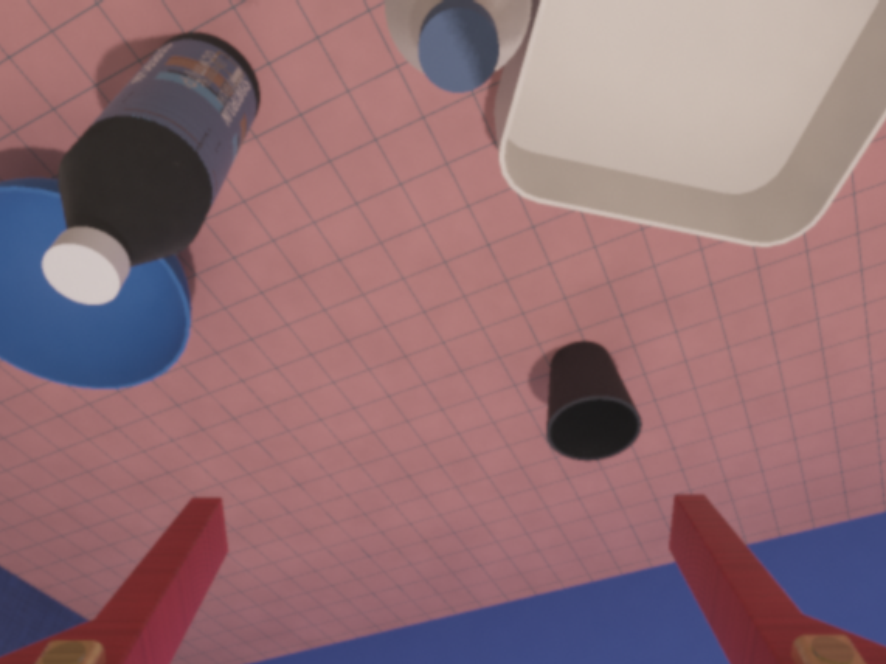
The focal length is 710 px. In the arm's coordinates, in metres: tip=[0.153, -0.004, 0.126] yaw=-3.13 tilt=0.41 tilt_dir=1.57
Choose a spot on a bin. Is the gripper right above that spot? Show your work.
Bin: pixel (705, 106)
Where the gripper would land: (450, 72)
Gap right in the image ≈ 0.161 m
Gap up in the image ≈ -0.073 m
Image right, in the arm's axes = (cos(yaw), sin(yaw)) = (cos(-3.13), sin(-3.13)) = (-1.000, -0.012)
Image up, in the arm's axes = (-sin(yaw), cos(yaw)) = (0.012, -1.000)
Move = gap right × image right + gap up × image up = 0.161 × (-1.000, -0.012) + (-0.073) × (0.012, -1.000) = (-0.162, 0.071) m
Goal = tip + move = (0.153, -0.004) + (-0.162, 0.071) = (-0.009, 0.067) m
Length of the move = √((-0.162)² + 0.071²) = 0.177 m
Lined up (within 0.02 m)? 0.177 ≥ 0.02, so no
